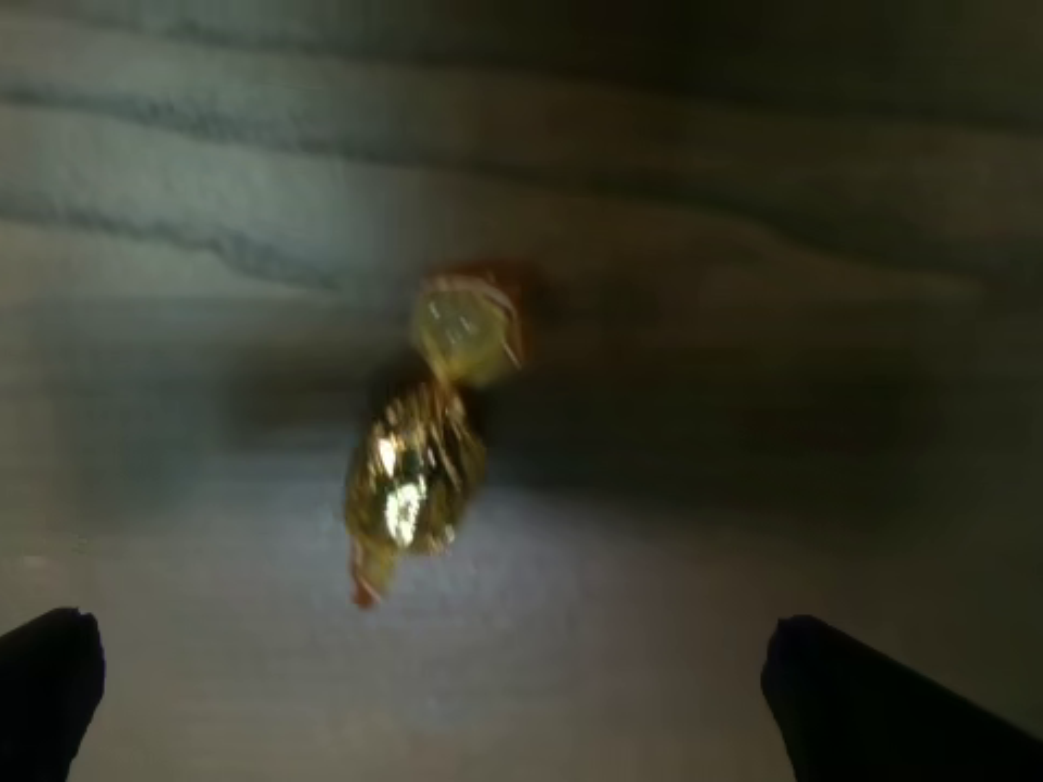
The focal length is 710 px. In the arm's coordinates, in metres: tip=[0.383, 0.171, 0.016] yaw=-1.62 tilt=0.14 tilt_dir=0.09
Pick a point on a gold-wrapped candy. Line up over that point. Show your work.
Gold-wrapped candy: pixel (420, 448)
Going straight down, the gripper lands at: (446, 549)
Offset right in the image ≈ -0.005 m
Offset up in the image ≈ 0.018 m
Image right, in the arm's axes = (cos(yaw), sin(yaw)) = (cos(-1.62), sin(-1.62)) = (-0.049, -0.999)
Image up, in the arm's axes = (-sin(yaw), cos(yaw)) = (0.999, -0.049)
Move = offset right × image right + offset up × image up = -0.005 × (-0.049, -0.999) + 0.018 × (0.999, -0.049) = (0.018, 0.004) m
Target = tip + move = (0.383, 0.171) + (0.018, 0.004) = (0.401, 0.175) m
Length of the move = √(0.018² + 0.004²) = 0.018 m
Lined up before moving (within 0.02 m)? 0.018 < 0.02, so yes
